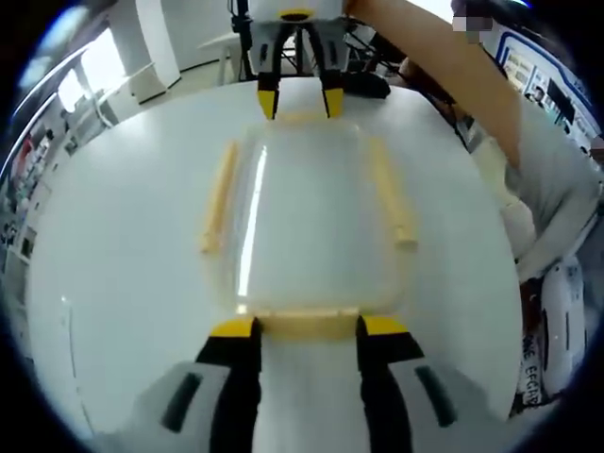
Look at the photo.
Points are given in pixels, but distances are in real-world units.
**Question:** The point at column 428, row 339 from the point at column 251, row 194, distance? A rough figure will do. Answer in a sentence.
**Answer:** The real-world distance between the point at column 428, row 339 and the point at column 251, row 194 is approximately 7 in.

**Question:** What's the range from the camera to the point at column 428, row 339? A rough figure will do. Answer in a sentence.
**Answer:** The point at column 428, row 339 lies at roughly 4 in from the camera.

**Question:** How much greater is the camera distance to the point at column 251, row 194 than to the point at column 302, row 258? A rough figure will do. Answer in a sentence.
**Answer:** The extra depth of the point at column 251, row 194 over the point at column 302, row 258 is 1 in.

